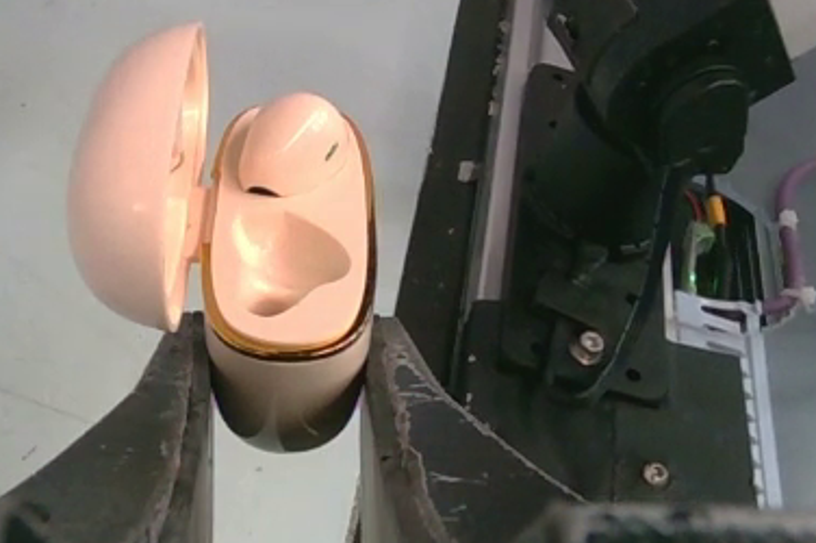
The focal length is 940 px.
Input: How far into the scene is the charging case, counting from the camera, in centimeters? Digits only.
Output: 12.4
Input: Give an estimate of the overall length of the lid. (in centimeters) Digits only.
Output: 3.7
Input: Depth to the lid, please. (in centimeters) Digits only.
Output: 11.1
